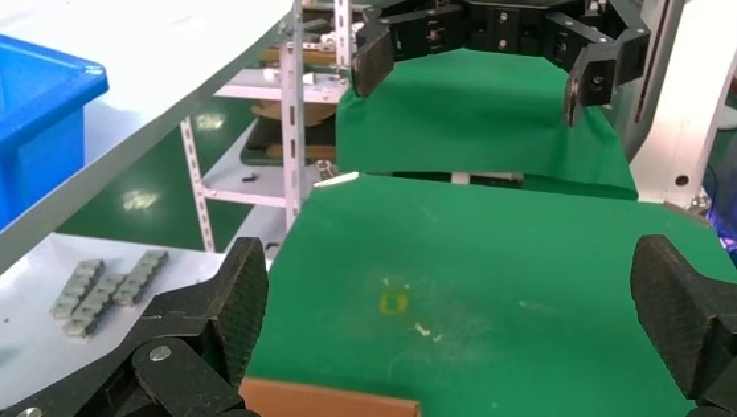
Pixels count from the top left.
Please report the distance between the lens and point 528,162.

1.40 m, roughly.

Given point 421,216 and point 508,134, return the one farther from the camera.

That would be point 508,134.

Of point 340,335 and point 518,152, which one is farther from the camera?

Farther: point 518,152

